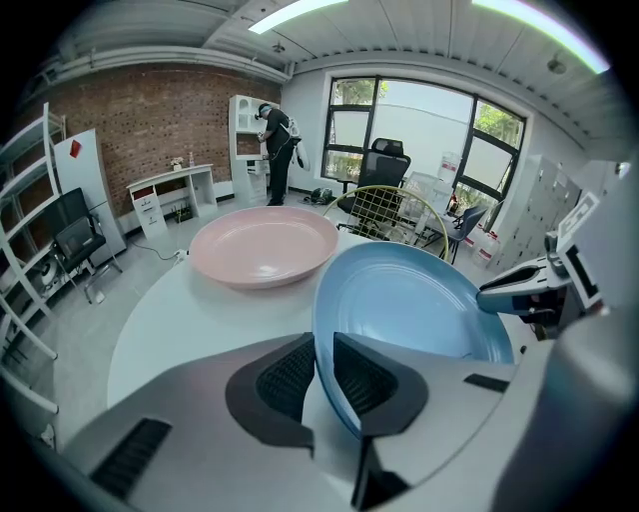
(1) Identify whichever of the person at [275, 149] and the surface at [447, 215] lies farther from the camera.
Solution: surface at [447, 215]
